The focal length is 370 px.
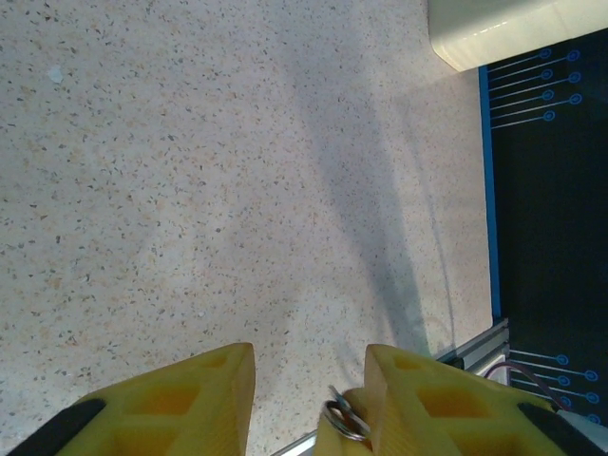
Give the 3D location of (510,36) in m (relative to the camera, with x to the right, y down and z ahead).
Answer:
(0.278, -0.256, 0.491)

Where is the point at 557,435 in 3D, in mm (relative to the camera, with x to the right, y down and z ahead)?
(37, 31, 54)

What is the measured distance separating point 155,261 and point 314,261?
15.1 cm

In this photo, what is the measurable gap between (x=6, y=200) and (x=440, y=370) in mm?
224

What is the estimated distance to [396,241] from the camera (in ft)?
1.47

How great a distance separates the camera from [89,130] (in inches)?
8.73

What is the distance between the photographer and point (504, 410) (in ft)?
0.20

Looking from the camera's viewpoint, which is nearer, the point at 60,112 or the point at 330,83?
the point at 60,112

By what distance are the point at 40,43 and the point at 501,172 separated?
28.35 inches

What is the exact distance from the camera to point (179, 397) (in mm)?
71

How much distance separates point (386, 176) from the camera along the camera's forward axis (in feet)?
1.44

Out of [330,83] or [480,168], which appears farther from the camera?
[480,168]

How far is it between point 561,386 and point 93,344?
734mm

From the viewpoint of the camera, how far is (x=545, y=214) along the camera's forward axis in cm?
64.7

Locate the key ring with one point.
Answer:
(344, 418)

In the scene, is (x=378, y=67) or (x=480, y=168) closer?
(x=378, y=67)

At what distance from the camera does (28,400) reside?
0.20 meters

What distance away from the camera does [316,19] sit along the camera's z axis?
36.6 centimetres
